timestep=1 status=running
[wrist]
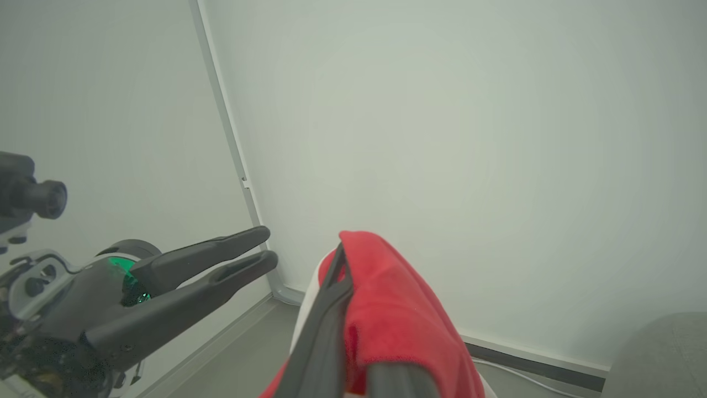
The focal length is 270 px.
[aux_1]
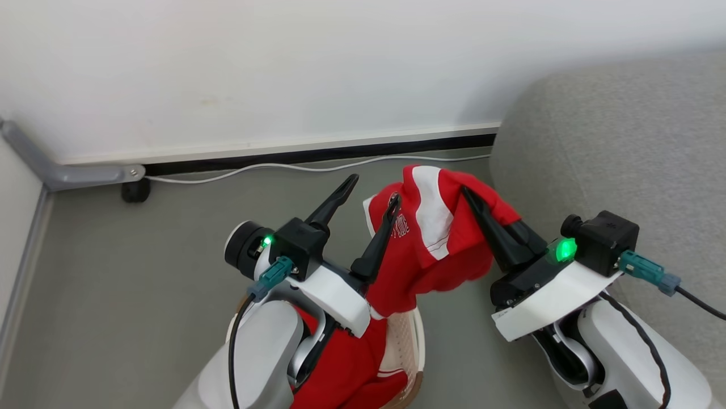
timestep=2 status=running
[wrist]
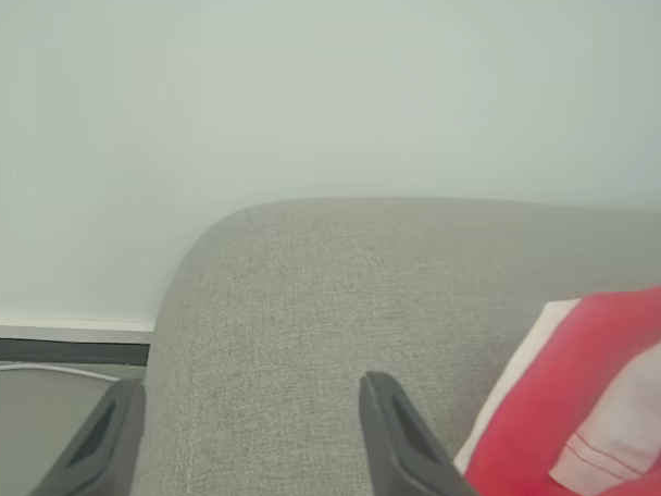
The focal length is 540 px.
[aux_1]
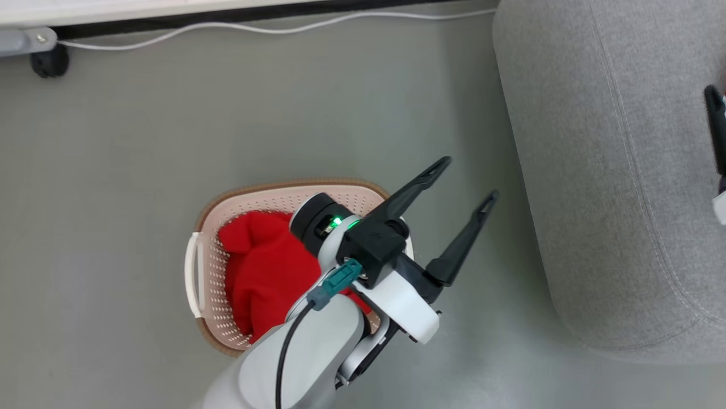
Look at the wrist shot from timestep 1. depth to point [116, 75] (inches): 23.3
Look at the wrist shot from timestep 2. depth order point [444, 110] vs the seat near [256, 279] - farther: point [444, 110]
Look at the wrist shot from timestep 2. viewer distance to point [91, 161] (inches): 20.5
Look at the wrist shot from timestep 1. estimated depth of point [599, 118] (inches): 16.5
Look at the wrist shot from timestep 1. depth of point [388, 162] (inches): 25.4
